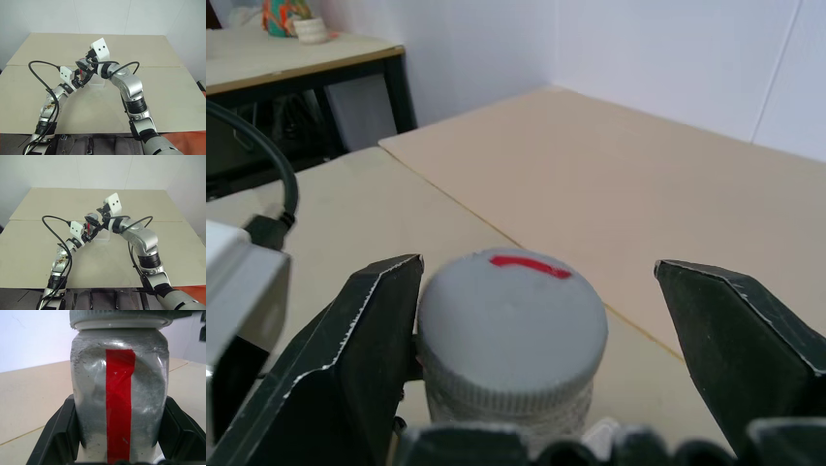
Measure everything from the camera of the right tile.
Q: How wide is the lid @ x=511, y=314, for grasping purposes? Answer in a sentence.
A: It's about 1.7 inches across.
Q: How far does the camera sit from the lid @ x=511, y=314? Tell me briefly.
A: Roughly 3.5 inches from the viewpoint.
